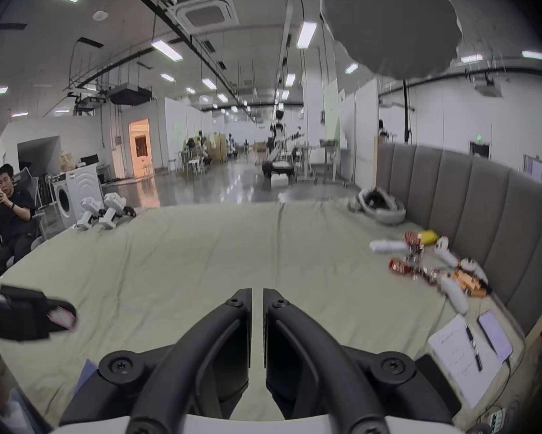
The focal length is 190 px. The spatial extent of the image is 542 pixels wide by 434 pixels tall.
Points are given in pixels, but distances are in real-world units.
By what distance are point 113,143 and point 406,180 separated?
8558mm

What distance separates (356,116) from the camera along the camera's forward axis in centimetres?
296.2

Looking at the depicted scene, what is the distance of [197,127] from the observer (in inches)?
261.30

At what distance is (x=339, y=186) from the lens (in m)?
3.561

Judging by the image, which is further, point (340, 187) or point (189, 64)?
point (189, 64)

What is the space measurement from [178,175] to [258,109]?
13.129ft

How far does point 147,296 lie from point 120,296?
0.271 ft

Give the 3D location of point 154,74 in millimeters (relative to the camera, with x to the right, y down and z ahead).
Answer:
(-4471, -5628, 4957)

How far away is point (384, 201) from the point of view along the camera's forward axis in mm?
823

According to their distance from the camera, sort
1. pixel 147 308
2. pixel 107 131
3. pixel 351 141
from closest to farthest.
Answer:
pixel 147 308, pixel 351 141, pixel 107 131

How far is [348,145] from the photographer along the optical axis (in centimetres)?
351.5

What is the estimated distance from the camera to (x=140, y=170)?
6116mm

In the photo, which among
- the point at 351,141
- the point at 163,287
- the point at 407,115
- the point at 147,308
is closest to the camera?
the point at 147,308

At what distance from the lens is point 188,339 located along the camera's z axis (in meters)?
0.054

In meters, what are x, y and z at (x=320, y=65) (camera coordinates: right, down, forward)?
(1.748, -4.971, 4.767)

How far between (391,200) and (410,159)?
224 mm

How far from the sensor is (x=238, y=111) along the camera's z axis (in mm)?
6599

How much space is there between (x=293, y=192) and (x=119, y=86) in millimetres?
6840

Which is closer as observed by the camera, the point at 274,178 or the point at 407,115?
the point at 407,115

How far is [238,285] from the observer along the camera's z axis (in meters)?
0.442

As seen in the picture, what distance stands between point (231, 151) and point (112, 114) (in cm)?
527.3

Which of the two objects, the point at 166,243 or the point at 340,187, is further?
the point at 340,187

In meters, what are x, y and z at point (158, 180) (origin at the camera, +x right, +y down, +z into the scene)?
(-3.611, -1.185, 5.211)
